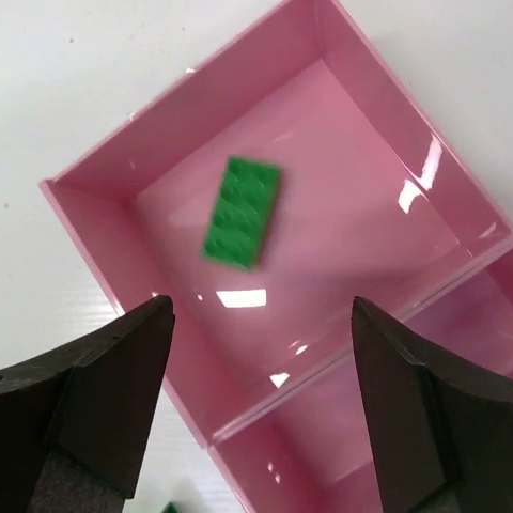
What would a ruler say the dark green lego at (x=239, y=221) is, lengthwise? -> 63 mm
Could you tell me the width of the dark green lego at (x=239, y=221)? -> 33 mm
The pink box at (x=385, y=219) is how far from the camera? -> 249 mm
